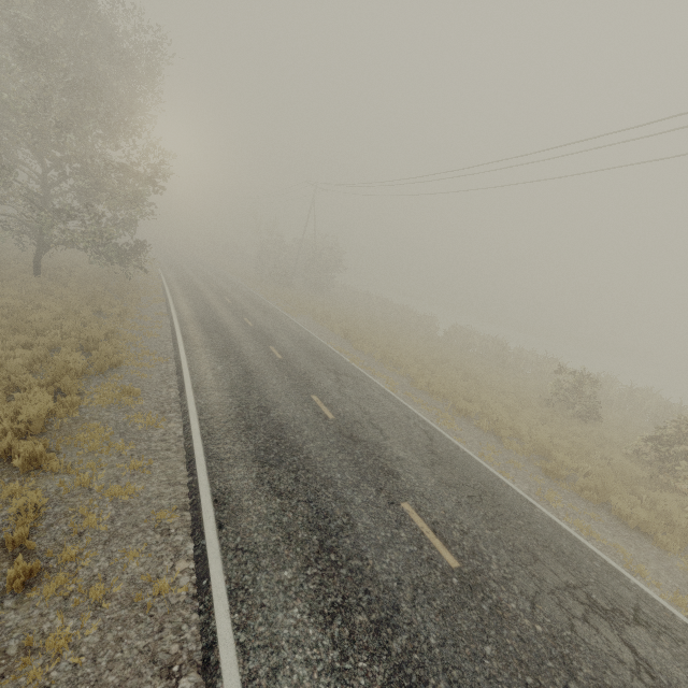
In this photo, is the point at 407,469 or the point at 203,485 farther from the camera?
the point at 407,469

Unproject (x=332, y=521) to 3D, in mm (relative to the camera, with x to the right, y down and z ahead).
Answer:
(-199, 3129, 6051)

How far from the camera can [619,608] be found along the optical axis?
18.6 feet

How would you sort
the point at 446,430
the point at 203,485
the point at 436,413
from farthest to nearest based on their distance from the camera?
1. the point at 436,413
2. the point at 446,430
3. the point at 203,485

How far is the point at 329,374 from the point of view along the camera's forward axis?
13516mm

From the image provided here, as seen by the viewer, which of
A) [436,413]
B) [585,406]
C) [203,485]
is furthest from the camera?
[585,406]

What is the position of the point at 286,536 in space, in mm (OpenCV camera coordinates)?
(-929, 3118, 5559)

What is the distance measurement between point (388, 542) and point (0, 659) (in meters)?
4.88

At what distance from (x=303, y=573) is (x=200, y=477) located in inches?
108

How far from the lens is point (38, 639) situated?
377 cm

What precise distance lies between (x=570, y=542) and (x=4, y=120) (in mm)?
28049

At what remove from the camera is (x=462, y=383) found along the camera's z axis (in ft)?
55.6

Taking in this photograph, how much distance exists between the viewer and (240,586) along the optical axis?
4656 mm

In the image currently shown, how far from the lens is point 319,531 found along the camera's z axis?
5789mm

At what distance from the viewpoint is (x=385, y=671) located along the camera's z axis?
4.00m

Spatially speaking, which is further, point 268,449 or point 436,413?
point 436,413

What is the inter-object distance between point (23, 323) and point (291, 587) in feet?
39.8

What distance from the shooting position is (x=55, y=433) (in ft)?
22.8

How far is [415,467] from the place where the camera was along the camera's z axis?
27.5 feet

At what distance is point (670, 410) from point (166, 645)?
2235cm

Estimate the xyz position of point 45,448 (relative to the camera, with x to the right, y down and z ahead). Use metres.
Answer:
(-5.48, 1.92, 6.32)

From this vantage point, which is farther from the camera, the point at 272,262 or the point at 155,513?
the point at 272,262
